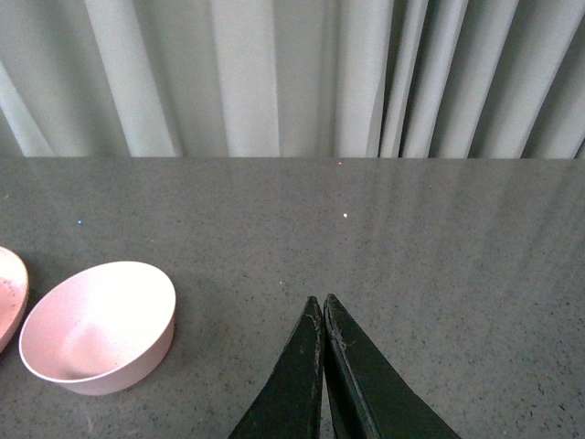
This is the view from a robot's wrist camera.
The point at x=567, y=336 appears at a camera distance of 33.4 centimetres.
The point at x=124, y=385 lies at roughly 28.5 centimetres from the camera.
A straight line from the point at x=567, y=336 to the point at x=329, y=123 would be 43.4 centimetres long.
